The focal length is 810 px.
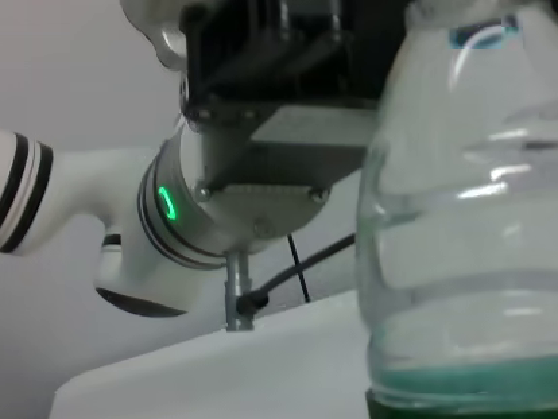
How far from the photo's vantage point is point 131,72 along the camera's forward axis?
2.372 feet

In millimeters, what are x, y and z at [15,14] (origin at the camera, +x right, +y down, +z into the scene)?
(-214, -159, 699)

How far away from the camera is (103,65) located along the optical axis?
718 mm

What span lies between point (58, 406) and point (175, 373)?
103 mm

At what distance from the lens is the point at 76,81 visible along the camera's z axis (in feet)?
2.357

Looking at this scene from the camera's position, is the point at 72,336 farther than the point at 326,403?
Yes

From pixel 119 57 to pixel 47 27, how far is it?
6.0cm

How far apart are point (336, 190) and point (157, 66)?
0.200 m

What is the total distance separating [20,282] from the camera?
0.757m

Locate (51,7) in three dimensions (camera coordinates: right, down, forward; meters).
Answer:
(-0.186, -0.166, 0.702)

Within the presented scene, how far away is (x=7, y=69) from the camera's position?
2.327ft

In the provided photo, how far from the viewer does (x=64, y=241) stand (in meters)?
0.753

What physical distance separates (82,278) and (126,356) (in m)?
0.088

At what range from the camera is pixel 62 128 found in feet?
2.382

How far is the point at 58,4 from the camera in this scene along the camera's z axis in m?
0.702

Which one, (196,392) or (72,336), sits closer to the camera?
(196,392)
